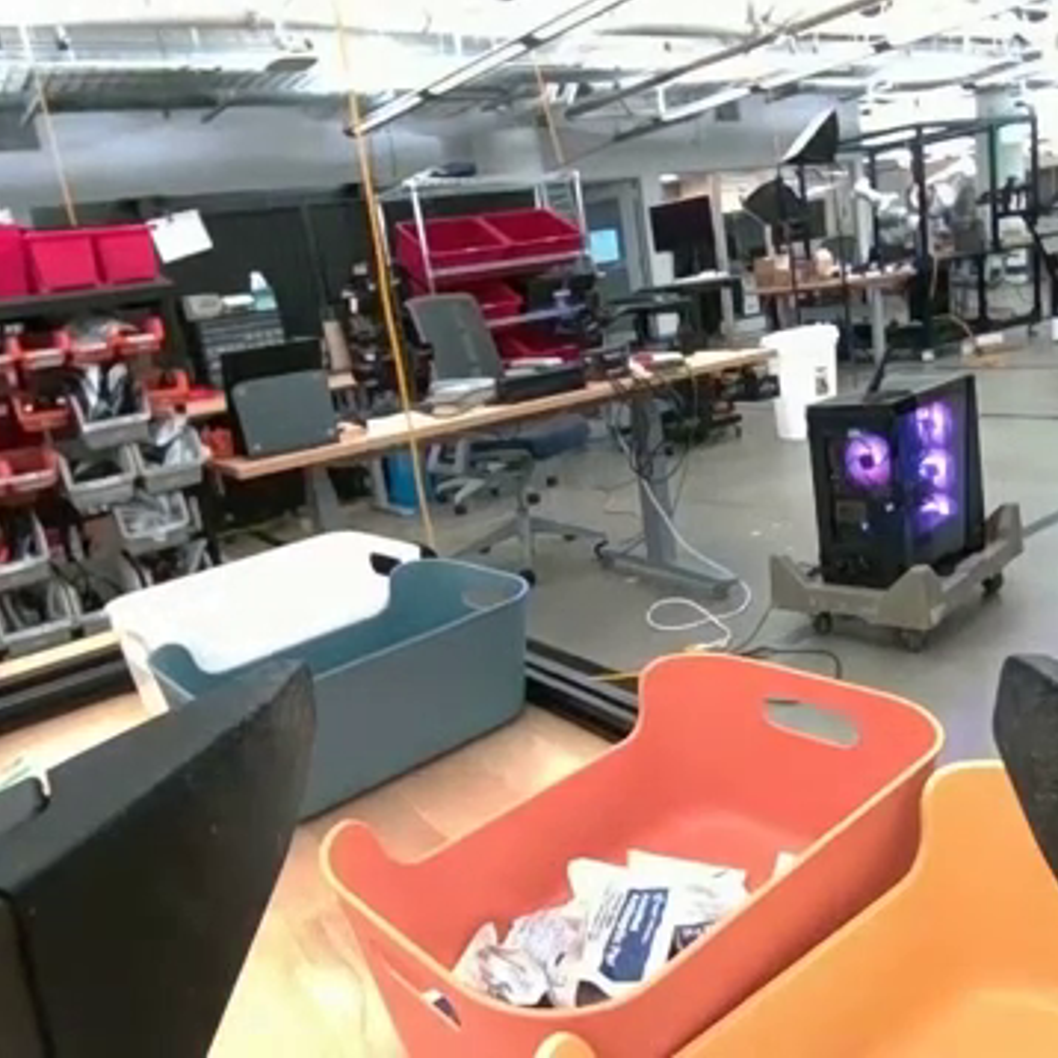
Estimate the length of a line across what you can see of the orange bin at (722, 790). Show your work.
Real size: about 21.5 cm
Edge pixels: (385, 1000), (932, 719)
Size in pixels = sqrt((932 - 385)^2 + (1000 - 719)^2) = 615 px
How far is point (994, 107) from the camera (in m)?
4.864
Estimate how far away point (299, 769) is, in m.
0.103
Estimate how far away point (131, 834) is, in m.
0.070
